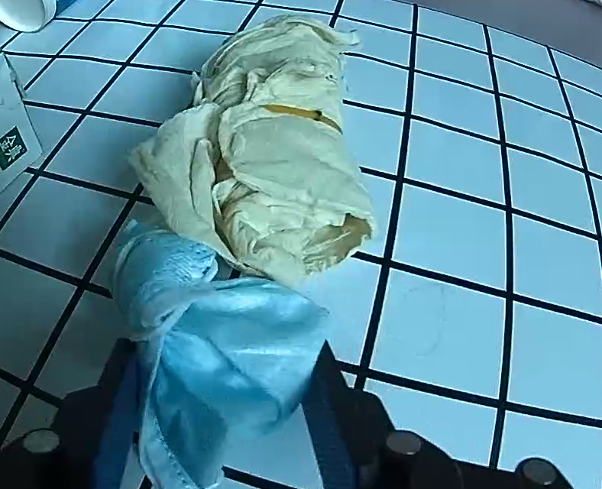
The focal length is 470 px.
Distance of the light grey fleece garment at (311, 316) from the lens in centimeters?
I can't spot any light grey fleece garment.
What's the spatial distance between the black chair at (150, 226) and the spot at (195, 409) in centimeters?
I can't spot any black chair.
